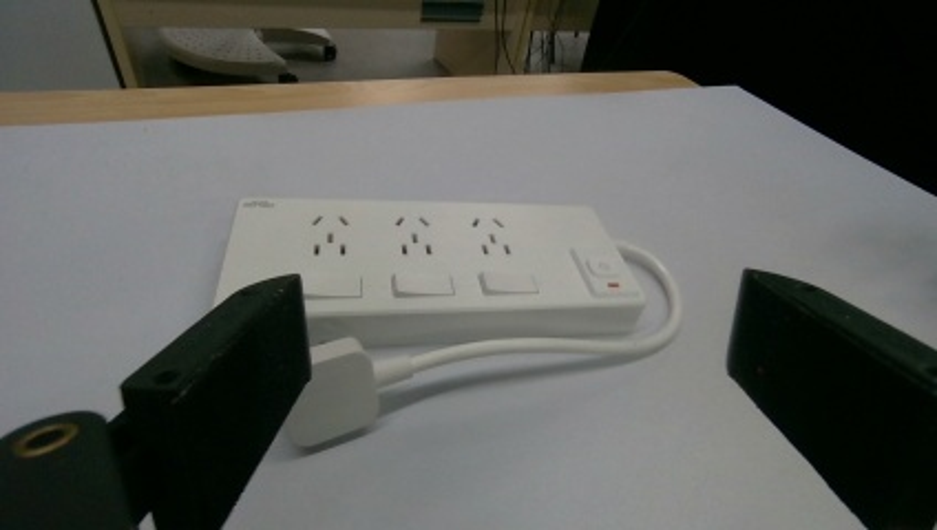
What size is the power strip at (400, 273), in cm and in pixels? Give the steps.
Real size ~ 21.0 cm
Edges: (222, 270), (633, 278)
Size in pixels = sqrt((633 - 222)**2 + (278 - 270)**2) = 411 px
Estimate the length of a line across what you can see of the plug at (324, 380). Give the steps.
Real size ~ 3.7 cm
Edges: (316, 347), (338, 435)
Size in pixels = sqrt((338 - 316)**2 + (435 - 347)**2) = 91 px
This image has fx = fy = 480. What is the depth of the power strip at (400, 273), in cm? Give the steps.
Distance from the camera = focal length * real size / size in pixels = 480 * 21.0 / 411 = 24.5 cm
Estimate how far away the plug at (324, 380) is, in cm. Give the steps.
Distance from the camera = focal length * real size / size in pixels = 480 * 3.7 / 91 = 19.5 cm
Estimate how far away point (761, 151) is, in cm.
49.5
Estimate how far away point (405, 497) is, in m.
0.185
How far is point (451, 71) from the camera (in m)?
2.137
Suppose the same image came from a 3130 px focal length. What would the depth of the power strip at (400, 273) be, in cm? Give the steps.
Distance from the camera = focal length * real size / size in pixels = 3130 * 21.0 / 411 = 159.9 cm
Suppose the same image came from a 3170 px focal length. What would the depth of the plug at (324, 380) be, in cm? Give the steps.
Distance from the camera = focal length * real size / size in pixels = 3170 * 3.7 / 91 = 128.9 cm
